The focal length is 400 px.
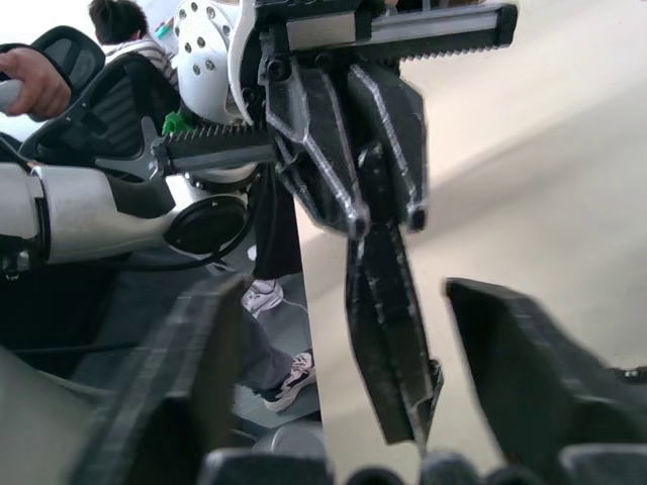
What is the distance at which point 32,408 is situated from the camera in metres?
0.228

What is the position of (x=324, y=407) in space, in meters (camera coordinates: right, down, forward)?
(0.000, 0.124, 0.290)

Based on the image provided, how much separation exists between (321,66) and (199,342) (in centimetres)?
7.9

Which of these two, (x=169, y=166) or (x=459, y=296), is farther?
(x=169, y=166)

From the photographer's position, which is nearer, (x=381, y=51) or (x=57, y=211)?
(x=381, y=51)

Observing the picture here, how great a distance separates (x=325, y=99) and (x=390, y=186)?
0.106 ft

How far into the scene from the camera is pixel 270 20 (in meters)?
0.106

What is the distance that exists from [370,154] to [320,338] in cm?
26.5

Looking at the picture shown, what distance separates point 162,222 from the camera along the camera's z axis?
0.998 feet

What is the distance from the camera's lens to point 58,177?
274mm

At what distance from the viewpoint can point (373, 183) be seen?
0.081 m

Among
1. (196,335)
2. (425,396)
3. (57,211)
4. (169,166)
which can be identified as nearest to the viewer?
(196,335)

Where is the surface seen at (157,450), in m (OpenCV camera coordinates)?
(-0.027, 0.034, 0.064)

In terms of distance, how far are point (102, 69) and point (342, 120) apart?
4.139ft

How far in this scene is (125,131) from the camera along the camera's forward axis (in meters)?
1.170

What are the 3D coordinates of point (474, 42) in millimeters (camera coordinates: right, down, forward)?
(45, -59, 117)

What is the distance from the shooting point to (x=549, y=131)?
0.325 m

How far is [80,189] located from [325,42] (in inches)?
9.57

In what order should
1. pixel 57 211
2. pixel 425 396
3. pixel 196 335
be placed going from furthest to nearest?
1. pixel 57 211
2. pixel 425 396
3. pixel 196 335

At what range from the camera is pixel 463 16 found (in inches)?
4.45

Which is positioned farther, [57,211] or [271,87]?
[57,211]

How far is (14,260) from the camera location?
0.256 meters

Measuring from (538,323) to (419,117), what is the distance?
0.161ft
